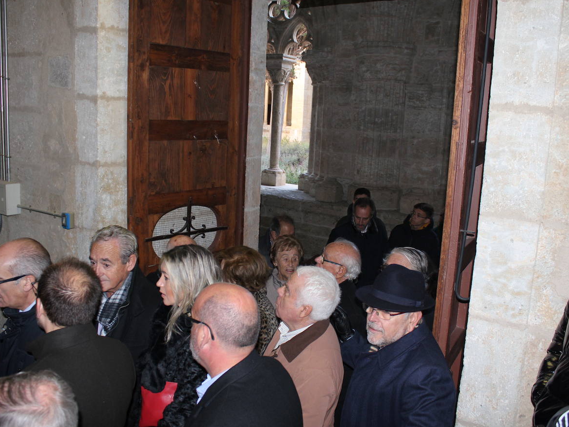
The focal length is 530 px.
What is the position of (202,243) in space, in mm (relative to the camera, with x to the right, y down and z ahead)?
(-649, 239, 4230)

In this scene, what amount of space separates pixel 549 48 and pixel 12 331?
2.81 meters

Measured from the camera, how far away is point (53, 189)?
398 centimetres

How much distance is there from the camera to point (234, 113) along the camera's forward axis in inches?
166

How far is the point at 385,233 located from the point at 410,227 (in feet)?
0.85

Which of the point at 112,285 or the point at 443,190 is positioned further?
the point at 443,190

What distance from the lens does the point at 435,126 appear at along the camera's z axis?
7.47m

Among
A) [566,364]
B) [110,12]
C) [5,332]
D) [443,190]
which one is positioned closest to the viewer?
[566,364]

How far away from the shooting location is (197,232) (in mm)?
4093

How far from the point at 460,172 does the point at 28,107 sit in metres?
3.26

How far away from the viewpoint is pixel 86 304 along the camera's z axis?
6.92 feet

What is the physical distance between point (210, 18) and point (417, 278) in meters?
2.61

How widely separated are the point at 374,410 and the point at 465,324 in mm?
1050

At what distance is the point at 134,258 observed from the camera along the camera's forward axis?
300 cm

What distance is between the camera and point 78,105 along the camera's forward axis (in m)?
3.70

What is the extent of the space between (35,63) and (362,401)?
340 centimetres

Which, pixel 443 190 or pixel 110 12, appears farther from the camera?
pixel 443 190

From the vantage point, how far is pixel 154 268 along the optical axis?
3.92m

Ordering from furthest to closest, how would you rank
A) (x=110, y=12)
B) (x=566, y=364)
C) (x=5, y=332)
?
(x=110, y=12), (x=5, y=332), (x=566, y=364)

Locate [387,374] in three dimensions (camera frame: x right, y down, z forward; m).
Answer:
(0.42, 0.65, 2.16)

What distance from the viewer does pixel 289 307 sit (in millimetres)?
2470

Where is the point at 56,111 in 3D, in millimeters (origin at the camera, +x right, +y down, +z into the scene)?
(-1661, -741, 3868)

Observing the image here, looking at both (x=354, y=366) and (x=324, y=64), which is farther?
(x=324, y=64)
